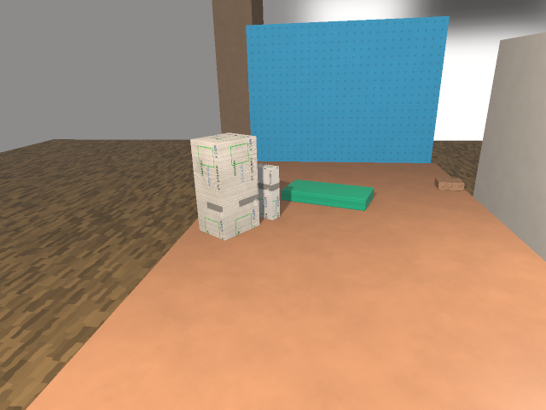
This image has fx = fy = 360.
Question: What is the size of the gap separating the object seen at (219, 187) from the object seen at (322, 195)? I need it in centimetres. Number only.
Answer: 15.4

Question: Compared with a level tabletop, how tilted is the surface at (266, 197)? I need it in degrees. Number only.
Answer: 90

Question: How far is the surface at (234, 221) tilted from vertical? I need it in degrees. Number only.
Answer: 0

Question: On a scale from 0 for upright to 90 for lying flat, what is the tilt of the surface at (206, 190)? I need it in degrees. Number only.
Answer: 0

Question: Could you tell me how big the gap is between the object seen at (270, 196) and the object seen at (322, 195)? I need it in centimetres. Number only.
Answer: 9.5

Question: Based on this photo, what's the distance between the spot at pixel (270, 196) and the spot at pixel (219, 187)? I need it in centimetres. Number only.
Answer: 14.5

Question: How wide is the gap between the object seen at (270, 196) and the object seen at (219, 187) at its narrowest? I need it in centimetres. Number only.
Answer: 3.5

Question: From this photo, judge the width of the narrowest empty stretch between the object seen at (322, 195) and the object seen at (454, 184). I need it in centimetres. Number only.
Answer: 19.4

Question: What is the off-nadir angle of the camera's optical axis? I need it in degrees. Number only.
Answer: 70

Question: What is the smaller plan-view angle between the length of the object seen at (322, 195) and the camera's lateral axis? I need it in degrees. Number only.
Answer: 25

